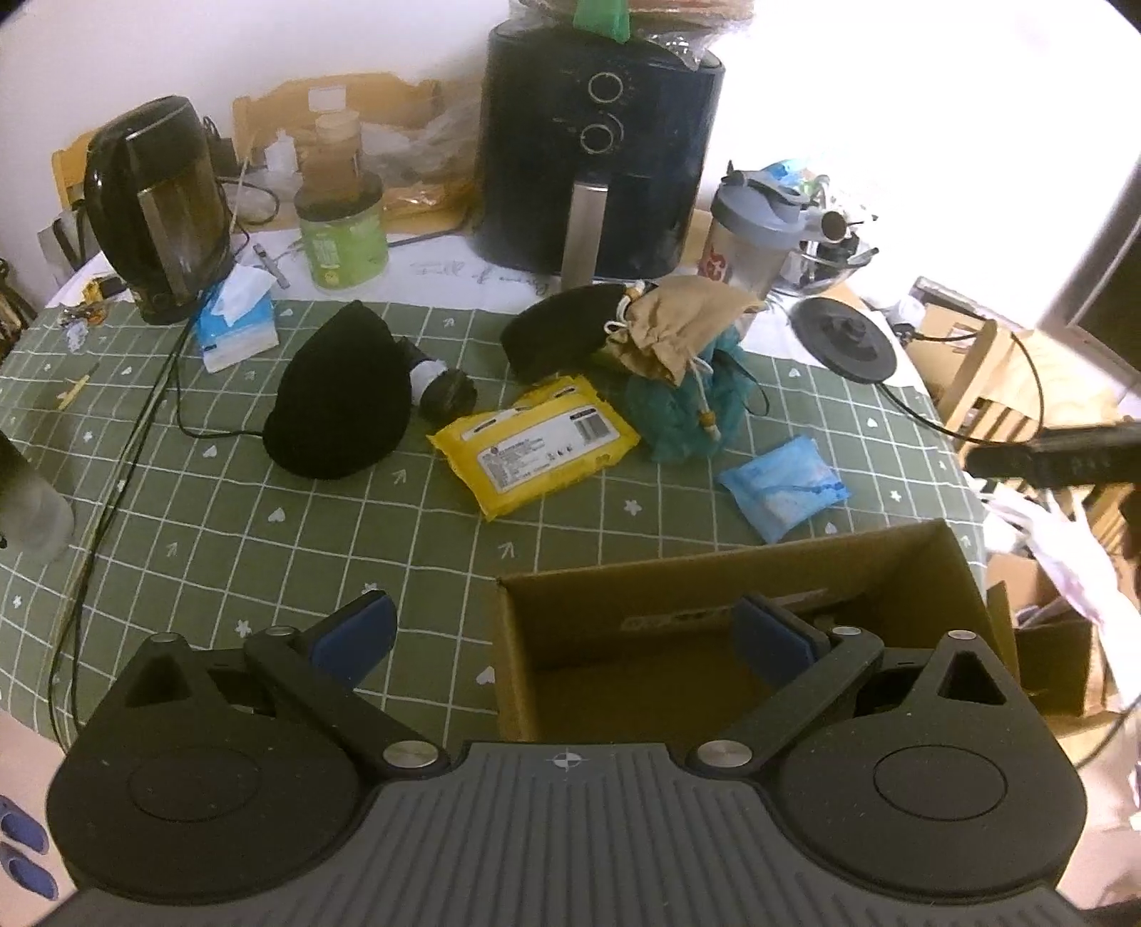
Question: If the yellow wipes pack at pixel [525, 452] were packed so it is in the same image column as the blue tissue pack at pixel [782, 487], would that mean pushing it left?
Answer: No

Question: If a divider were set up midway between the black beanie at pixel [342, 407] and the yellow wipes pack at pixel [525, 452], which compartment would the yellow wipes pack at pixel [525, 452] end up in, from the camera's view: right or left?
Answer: Right

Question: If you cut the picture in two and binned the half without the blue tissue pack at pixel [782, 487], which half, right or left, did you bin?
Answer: Left

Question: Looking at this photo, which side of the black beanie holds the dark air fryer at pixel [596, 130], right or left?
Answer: Right

